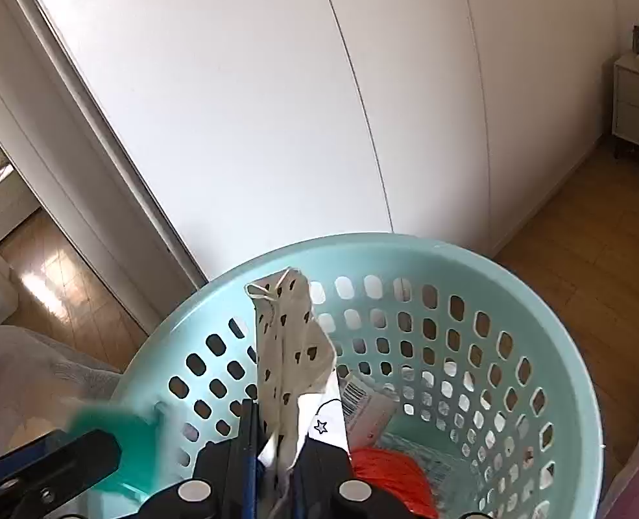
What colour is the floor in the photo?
Brown
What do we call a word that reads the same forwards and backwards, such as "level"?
It is called a palindrome.
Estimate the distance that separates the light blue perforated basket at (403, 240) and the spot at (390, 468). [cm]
15
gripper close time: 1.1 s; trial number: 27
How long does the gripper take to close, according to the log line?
The gripper takes 1.1 s to close.
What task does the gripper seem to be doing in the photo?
It seems to be putting a patterned item into a container or taking it out.
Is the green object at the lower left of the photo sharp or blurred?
It is blurred.
